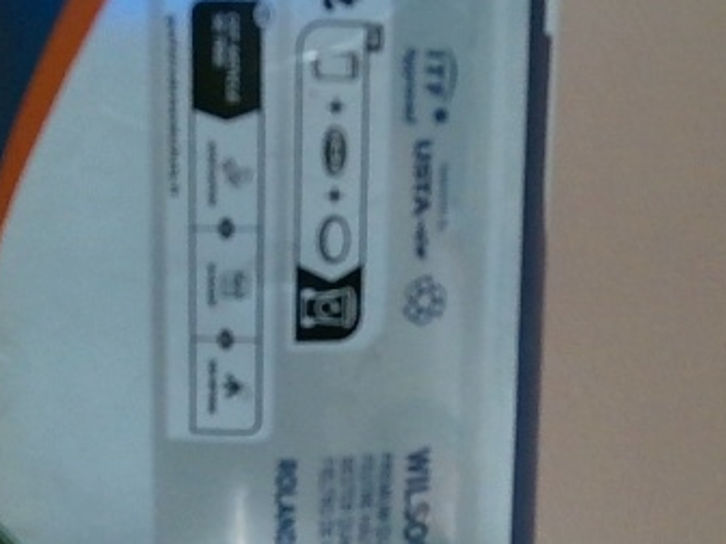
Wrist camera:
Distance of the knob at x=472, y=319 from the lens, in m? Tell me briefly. I can't find the knob in this picture.
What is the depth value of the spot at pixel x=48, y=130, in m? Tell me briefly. The depth of the spot at pixel x=48, y=130 is 0.08 meters.
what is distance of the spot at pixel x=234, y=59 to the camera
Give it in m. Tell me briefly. The distance from the camera to the spot at pixel x=234, y=59 is 0.08 meters.
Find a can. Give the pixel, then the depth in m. x=277, y=311, 0.08 meters
